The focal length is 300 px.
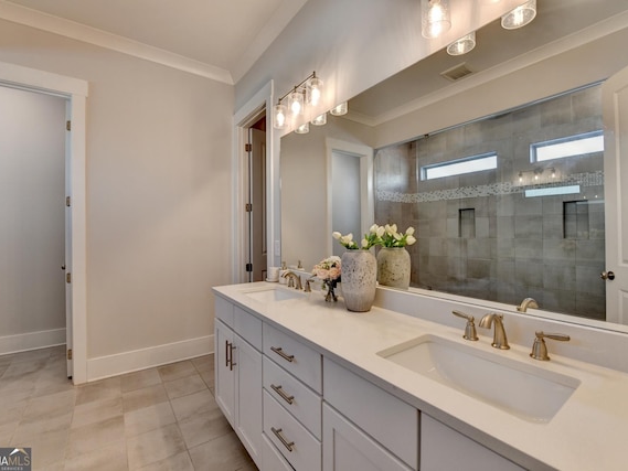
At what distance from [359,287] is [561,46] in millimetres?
1063

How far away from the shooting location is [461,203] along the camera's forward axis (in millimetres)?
1159

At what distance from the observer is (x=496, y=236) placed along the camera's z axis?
1.07 m

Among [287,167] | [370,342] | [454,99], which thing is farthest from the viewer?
[287,167]

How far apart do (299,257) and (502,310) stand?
129 cm

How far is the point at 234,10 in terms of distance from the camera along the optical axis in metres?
2.12

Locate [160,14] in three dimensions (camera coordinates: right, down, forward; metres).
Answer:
(-1.12, -1.61, 2.17)

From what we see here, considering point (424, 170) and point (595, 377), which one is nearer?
point (595, 377)

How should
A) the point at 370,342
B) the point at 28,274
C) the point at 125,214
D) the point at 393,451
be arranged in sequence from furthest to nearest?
the point at 28,274 → the point at 125,214 → the point at 370,342 → the point at 393,451

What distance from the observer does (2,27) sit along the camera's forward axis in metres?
2.10

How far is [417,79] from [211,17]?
5.86ft

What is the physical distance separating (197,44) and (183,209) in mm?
1424

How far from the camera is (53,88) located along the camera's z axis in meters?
2.24

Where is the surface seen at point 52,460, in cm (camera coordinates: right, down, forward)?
(-134, 115, 152)

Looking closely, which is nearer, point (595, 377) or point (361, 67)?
point (595, 377)

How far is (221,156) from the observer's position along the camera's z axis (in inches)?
117

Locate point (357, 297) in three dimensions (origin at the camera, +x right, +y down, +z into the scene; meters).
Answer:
(0.19, 0.28, 1.32)

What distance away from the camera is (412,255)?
1.34 m

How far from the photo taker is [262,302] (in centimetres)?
151

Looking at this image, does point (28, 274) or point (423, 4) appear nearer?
point (423, 4)

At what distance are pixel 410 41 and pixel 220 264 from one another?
2464 millimetres

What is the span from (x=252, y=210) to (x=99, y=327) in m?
1.62

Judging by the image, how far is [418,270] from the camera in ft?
4.29
